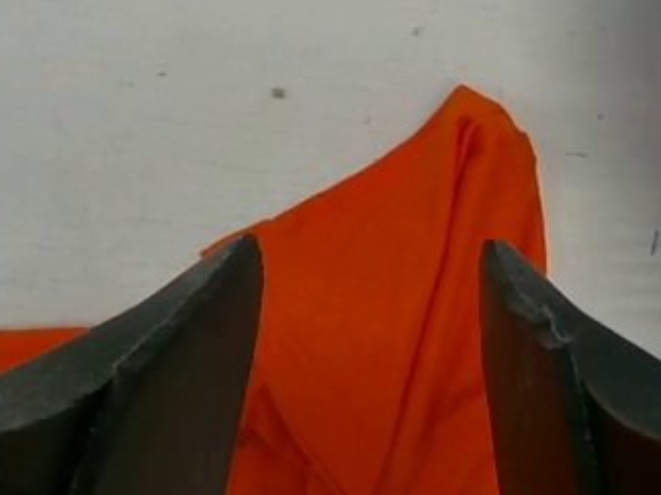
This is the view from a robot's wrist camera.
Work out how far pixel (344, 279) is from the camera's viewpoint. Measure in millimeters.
348

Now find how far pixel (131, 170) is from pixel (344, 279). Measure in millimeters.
112

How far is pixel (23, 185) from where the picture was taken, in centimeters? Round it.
37

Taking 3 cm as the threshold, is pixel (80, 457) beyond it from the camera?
Yes.

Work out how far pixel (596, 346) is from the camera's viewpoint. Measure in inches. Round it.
4

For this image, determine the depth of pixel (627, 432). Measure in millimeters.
63

